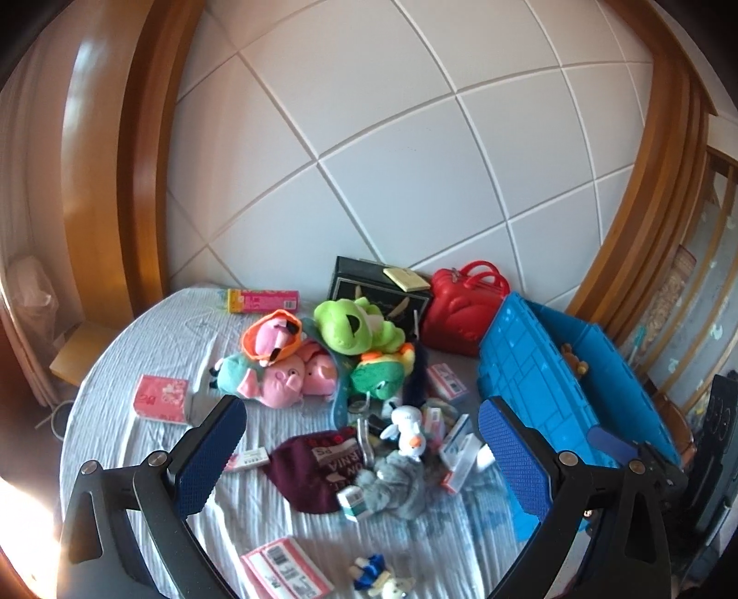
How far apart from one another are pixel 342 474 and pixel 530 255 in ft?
2.983

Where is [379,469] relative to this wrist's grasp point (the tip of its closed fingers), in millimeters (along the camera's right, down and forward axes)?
(29, 248, 340)

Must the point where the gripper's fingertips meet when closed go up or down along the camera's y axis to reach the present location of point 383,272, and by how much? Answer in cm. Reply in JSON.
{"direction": "up", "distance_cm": 16.0}

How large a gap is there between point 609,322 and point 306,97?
141.0cm

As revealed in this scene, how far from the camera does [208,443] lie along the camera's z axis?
7.9 centimetres

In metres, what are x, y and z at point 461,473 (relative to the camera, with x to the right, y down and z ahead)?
(0.208, 0.338, 0.515)

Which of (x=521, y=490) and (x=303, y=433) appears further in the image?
(x=303, y=433)

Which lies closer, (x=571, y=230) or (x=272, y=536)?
(x=272, y=536)

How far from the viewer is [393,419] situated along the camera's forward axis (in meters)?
0.560

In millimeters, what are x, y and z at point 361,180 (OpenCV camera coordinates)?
(-7, -370, 722)

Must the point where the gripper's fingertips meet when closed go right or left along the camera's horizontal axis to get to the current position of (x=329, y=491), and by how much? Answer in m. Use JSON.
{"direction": "left", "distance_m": 0.060}

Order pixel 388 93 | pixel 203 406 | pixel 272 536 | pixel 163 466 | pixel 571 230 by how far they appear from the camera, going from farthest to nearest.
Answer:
pixel 571 230 > pixel 388 93 > pixel 203 406 > pixel 272 536 > pixel 163 466

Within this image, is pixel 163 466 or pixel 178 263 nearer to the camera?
pixel 163 466

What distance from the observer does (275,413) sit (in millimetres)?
568

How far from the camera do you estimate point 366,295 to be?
0.780 metres

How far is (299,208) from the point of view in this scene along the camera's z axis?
2.481 ft

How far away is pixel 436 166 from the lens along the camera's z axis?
0.702 m

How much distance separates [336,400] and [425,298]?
394 mm

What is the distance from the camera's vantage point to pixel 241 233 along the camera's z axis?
78.6 cm

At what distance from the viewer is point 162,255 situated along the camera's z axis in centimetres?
71.2

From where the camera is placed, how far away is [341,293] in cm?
77.7

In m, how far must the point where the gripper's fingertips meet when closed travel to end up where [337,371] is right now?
0.505

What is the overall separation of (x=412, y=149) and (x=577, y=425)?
750mm

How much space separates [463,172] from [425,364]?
55.6 centimetres

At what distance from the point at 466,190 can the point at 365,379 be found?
1.983ft

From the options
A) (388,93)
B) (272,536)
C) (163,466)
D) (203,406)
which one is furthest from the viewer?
(388,93)

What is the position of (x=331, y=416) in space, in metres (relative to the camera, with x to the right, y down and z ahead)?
(-0.072, 0.225, 0.603)
